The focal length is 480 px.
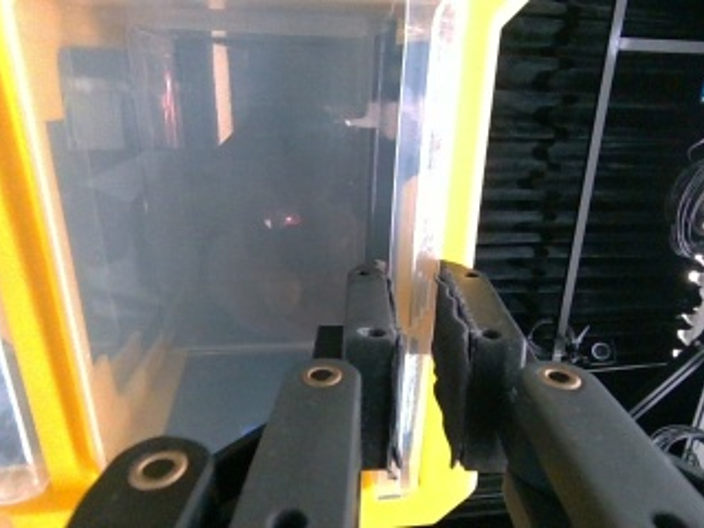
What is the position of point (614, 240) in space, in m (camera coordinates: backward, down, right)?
(-2.176, -0.107, 1.220)

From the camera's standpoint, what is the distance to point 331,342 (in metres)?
0.087

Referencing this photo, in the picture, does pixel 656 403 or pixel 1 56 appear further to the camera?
pixel 656 403

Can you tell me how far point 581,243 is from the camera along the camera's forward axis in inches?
85.23

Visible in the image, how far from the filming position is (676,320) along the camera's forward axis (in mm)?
2270

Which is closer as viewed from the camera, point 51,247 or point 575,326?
point 51,247

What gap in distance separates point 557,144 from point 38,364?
2244 mm

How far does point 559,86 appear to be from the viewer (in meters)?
2.027

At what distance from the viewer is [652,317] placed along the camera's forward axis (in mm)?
2257

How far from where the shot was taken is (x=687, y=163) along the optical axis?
1.264m

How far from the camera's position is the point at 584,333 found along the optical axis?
7.195 feet

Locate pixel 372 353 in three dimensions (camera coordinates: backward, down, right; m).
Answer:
(-0.078, 0.015, 0.003)

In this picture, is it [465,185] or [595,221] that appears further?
[595,221]

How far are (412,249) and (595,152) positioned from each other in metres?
2.273

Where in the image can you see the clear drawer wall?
[416,166]

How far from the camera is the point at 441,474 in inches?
4.20

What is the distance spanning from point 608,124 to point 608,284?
73.8 cm

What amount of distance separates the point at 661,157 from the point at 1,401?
2.543 metres
